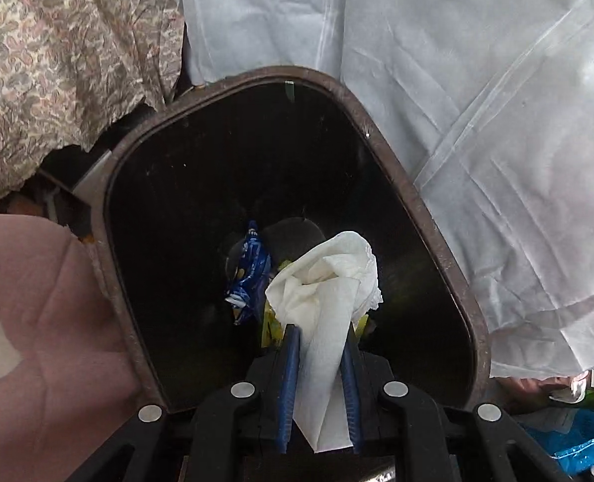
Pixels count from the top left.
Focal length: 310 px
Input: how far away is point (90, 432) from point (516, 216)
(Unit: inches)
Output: 11.0 inches
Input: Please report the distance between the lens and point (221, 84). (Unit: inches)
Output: 8.3 inches
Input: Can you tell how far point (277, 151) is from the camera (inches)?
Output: 11.5 inches
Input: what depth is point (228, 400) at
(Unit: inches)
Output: 2.9 inches
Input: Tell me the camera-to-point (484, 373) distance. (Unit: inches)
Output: 5.8 inches
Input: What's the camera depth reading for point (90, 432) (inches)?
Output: 4.2 inches
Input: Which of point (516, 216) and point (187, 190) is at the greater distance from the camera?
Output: point (187, 190)
